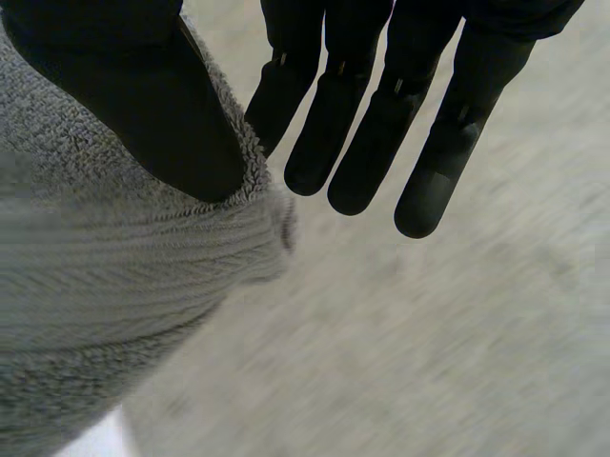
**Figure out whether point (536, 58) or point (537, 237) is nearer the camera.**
Point (537, 237)

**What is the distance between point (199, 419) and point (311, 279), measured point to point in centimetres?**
Approximately 21.8 cm

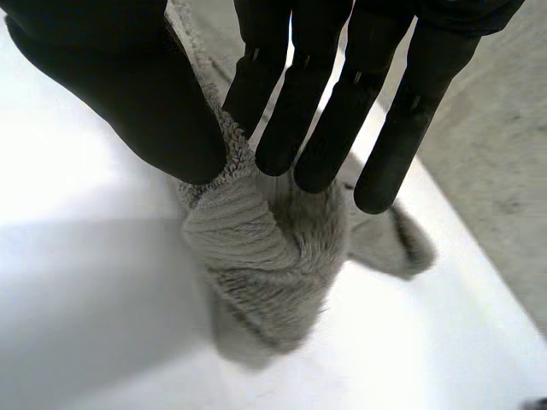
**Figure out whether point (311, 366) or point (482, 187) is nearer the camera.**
Point (311, 366)

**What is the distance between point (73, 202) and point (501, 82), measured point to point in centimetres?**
Approximately 59.3 cm

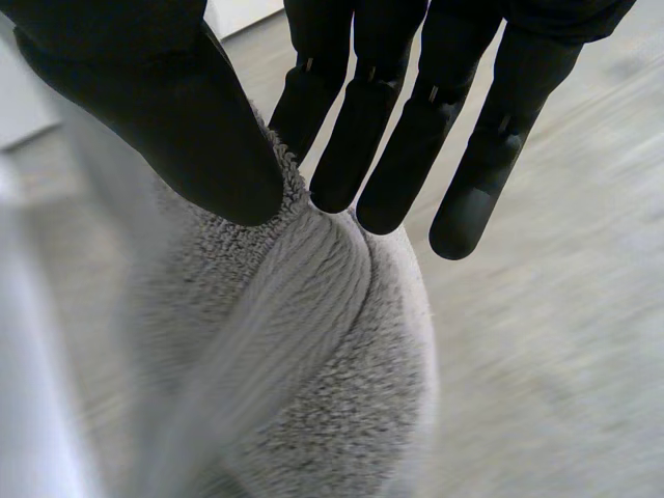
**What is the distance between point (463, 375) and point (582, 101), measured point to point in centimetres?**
Approximately 52.6 cm

